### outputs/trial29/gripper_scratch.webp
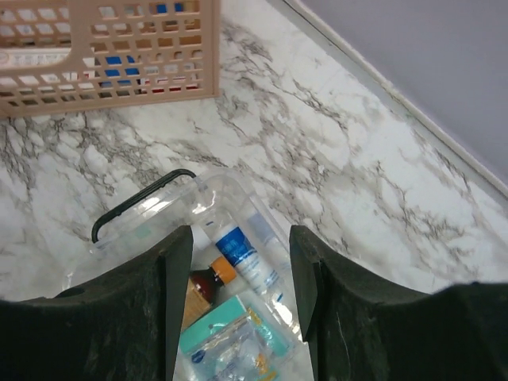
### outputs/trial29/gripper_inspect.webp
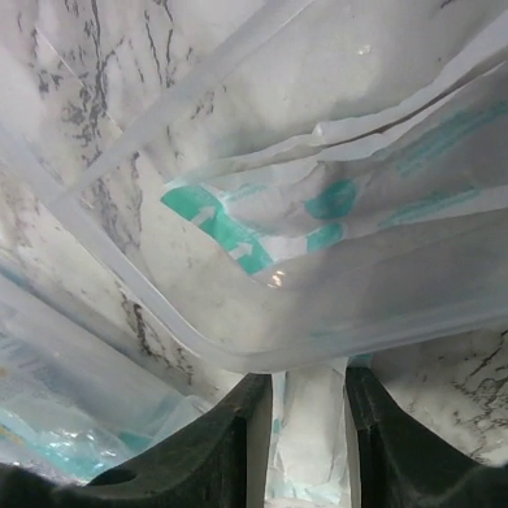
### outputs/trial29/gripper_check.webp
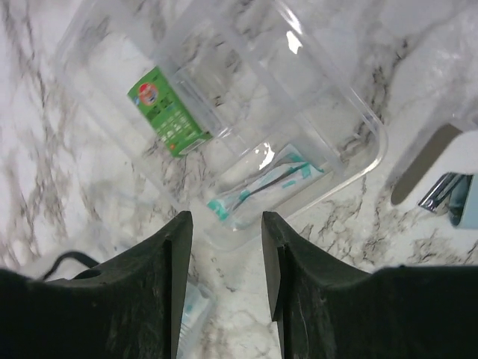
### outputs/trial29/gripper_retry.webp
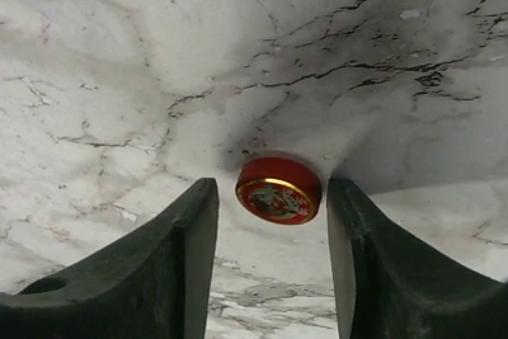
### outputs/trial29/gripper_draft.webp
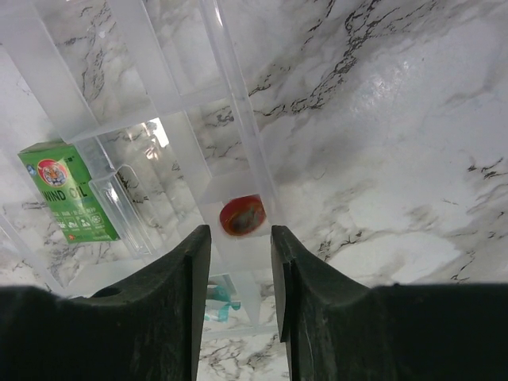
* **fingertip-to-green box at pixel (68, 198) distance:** 9.1 cm
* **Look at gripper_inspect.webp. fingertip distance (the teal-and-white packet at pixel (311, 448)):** 4.6 cm
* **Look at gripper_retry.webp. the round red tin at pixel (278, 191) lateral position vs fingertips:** 0.2 cm to the right
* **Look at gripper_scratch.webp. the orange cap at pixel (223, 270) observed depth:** 33.0 cm
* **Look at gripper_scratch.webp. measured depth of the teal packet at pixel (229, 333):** 31.1 cm
